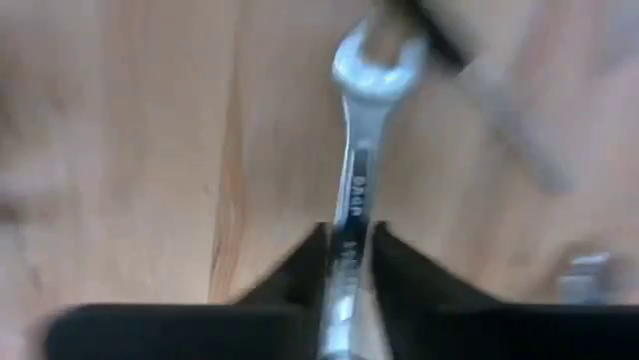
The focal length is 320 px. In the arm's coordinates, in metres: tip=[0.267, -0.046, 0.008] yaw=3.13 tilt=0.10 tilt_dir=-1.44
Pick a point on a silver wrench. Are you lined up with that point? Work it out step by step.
Silver wrench: pixel (361, 130)
Spot straight below the gripper: (351, 239)
Gap right in the image ~ 0.003 m
Gap up in the image ~ 0.036 m
Image right, in the arm's axes = (cos(yaw), sin(yaw)) = (cos(3.13), sin(3.13)) = (-1.000, 0.012)
Image up, in the arm's axes = (-sin(yaw), cos(yaw)) = (-0.012, -1.000)
Move = gap right * image right + gap up * image up = 0.003 * (-1.000, 0.012) + 0.036 * (-0.012, -1.000) = (-0.003, -0.036) m
Target = tip + move = (0.267, -0.046) + (-0.003, -0.036) = (0.264, -0.082) m
Distance to move = sqrt((-0.003)**2 + (-0.036)**2) = 0.036 m
Lined up (within 0.02 m)? 0.036 >= 0.02, so no
